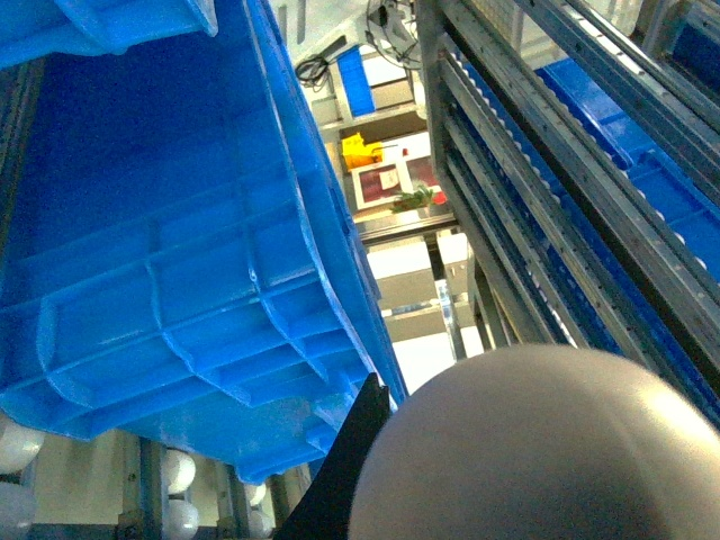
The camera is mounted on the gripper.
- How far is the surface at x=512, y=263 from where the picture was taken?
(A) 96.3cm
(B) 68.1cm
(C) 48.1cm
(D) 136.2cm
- A
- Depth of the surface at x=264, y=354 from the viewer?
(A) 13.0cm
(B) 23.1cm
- B
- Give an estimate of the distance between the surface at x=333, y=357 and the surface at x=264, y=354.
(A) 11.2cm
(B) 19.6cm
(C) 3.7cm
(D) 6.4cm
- C
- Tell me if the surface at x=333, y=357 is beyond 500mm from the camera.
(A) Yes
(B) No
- B
